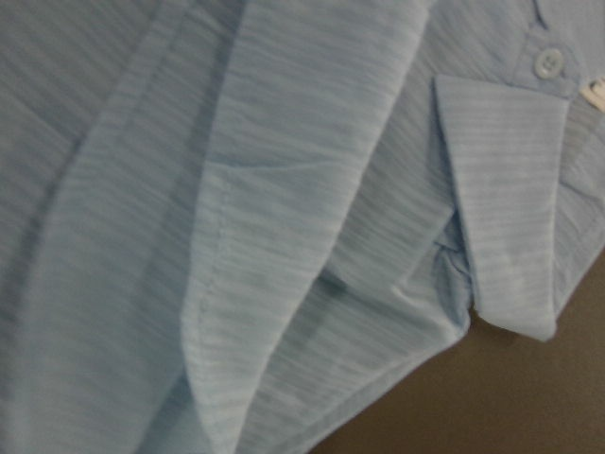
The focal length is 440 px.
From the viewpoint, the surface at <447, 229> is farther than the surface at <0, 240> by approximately 4.1 centimetres.
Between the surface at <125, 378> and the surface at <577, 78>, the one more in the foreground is the surface at <125, 378>.
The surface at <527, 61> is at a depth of 18.0 centimetres.
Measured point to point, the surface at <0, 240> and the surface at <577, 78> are 22.8 centimetres apart.
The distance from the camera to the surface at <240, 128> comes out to 14.5 centimetres.
